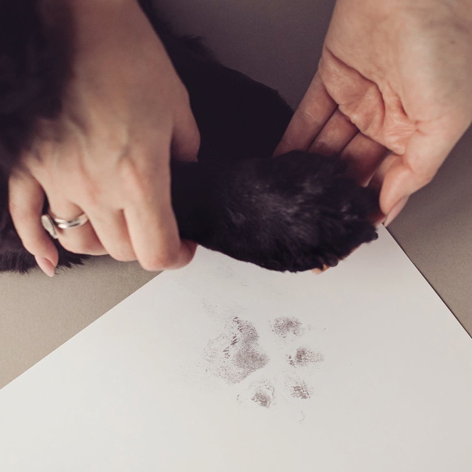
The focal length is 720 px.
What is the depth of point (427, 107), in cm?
29.6
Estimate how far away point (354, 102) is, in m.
0.34
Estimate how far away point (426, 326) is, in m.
0.34
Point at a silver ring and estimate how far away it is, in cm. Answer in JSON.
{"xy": [61, 223], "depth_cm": 31.4}
